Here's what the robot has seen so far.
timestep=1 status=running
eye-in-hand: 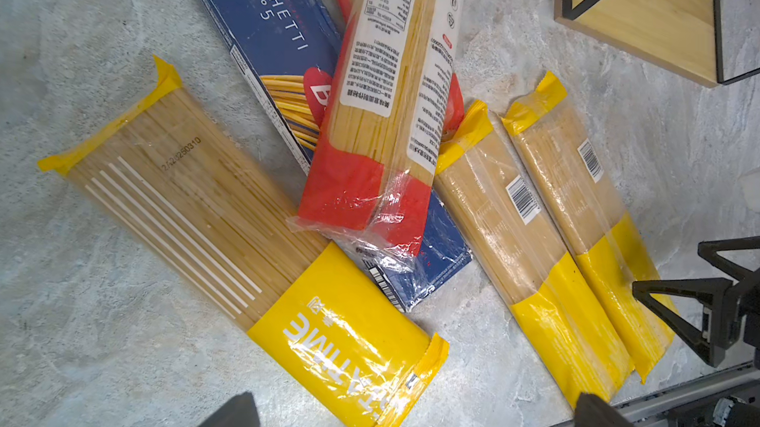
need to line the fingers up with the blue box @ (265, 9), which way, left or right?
Left.
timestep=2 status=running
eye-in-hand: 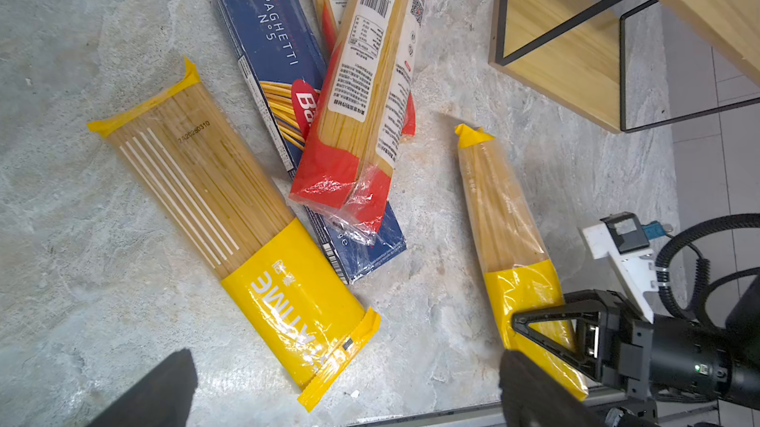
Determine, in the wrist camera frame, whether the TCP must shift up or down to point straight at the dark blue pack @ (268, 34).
Up.
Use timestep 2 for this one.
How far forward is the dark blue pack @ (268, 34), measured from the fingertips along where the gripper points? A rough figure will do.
235 millimeters.
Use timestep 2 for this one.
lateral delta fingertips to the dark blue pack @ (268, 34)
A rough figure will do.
Left: 69 millimeters.
